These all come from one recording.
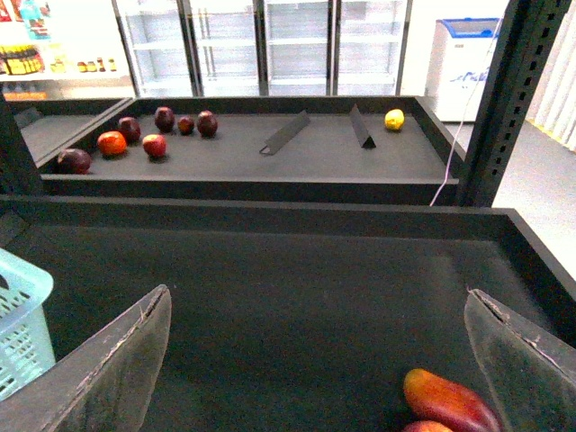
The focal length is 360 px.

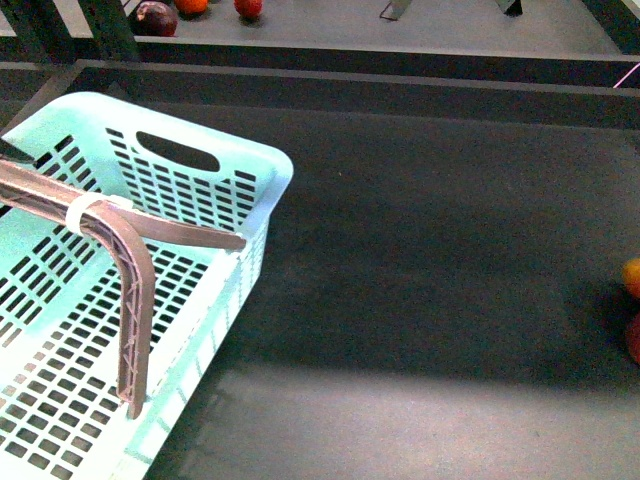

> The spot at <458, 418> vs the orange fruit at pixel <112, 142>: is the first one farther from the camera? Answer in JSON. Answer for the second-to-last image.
{"result": false}
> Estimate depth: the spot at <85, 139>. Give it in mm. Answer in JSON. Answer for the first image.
{"result_mm": 1154}
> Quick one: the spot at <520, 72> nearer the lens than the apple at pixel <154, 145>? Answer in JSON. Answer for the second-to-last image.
{"result": true}
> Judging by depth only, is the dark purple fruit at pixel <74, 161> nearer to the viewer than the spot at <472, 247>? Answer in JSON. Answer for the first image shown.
{"result": false}
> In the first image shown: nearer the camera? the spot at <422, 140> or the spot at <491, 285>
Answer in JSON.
{"result": "spot at <491, 285>"}
